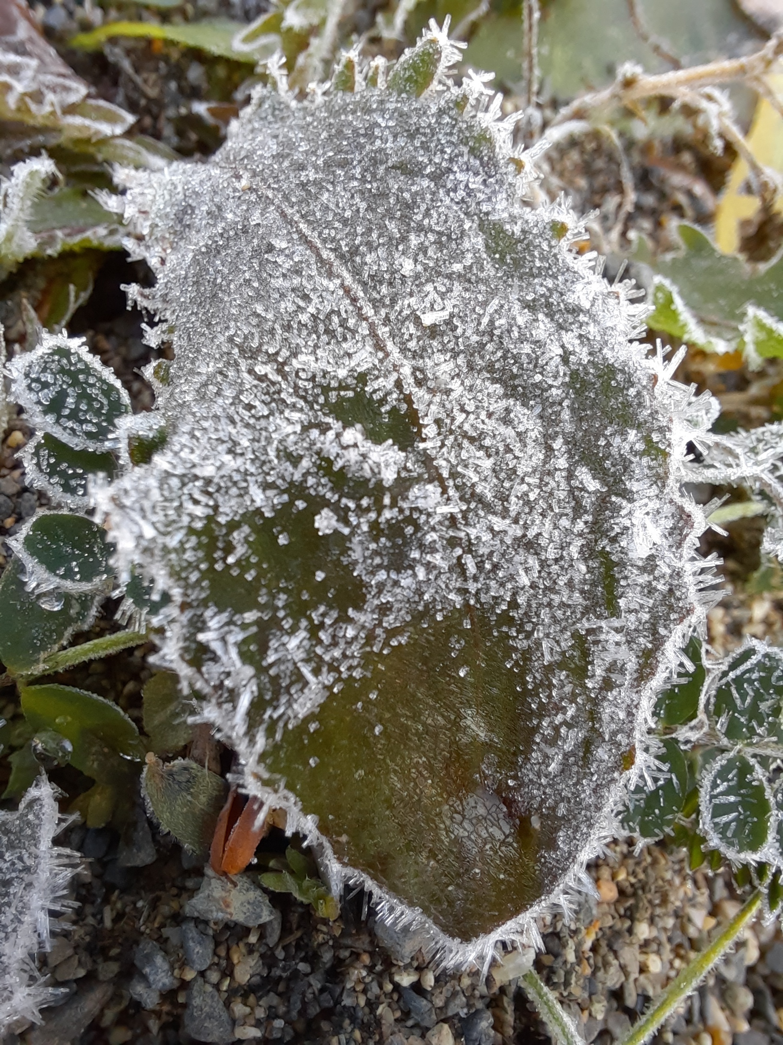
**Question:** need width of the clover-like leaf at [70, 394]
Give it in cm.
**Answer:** 0.7cm.

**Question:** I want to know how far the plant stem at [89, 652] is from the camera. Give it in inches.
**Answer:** 3.6in.

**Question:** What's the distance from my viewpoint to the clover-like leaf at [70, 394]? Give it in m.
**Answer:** 0.087m.

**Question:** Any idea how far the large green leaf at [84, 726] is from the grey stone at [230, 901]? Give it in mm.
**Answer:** 19mm.

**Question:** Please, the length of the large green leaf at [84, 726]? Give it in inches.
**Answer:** 0.5in.

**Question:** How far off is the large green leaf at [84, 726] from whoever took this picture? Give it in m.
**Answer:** 0.092m.

